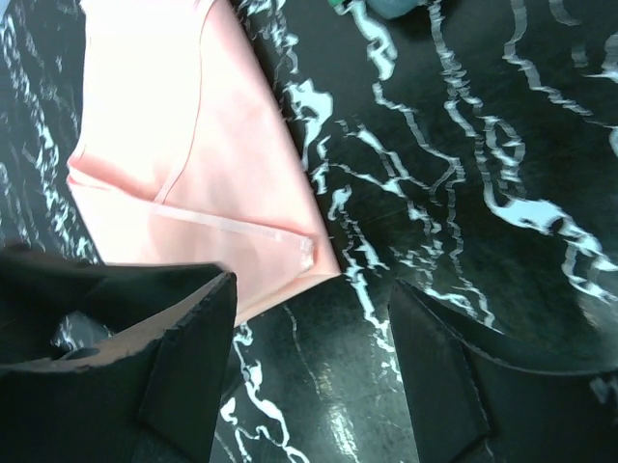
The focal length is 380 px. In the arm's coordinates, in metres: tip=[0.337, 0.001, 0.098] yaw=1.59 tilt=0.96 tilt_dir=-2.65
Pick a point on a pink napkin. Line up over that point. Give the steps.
Pink napkin: at (185, 173)
Where the gripper would land: (390, 262)
Gap right in the picture ≈ -0.168 m
Gap up in the picture ≈ 0.062 m
Picture right, in the arm's axes = (cos(yaw), sin(yaw)) = (cos(1.59), sin(1.59)) = (-0.019, 1.000)
Picture up, in the arm's axes = (-sin(yaw), cos(yaw)) = (-1.000, -0.019)
Move = gap right · picture right + gap up · picture up = -0.168 · (-0.019, 1.000) + 0.062 · (-1.000, -0.019) = (-0.059, -0.169) m
Target = tip + move = (0.337, 0.001) + (-0.059, -0.169) = (0.278, -0.168) m
Distance to move = √((-0.059)² + (-0.169)²) = 0.179 m
Lined up before the move (within 0.02 m)? 0.179 ≥ 0.02, so no
